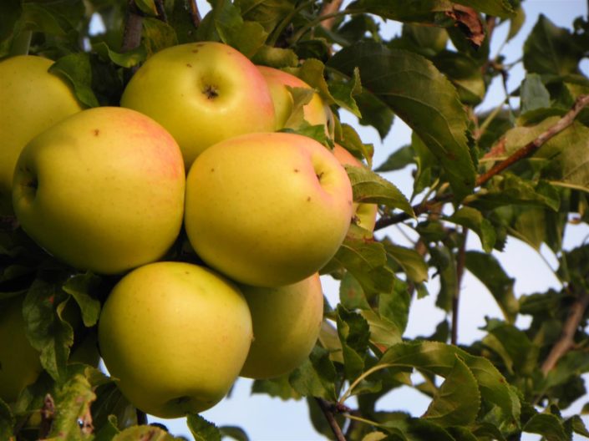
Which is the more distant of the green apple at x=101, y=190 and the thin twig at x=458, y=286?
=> The thin twig.
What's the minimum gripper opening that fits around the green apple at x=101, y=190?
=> 6.4 cm.
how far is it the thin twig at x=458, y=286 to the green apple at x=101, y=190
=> 45.9 cm.
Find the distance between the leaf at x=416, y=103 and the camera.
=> 62.8 cm.
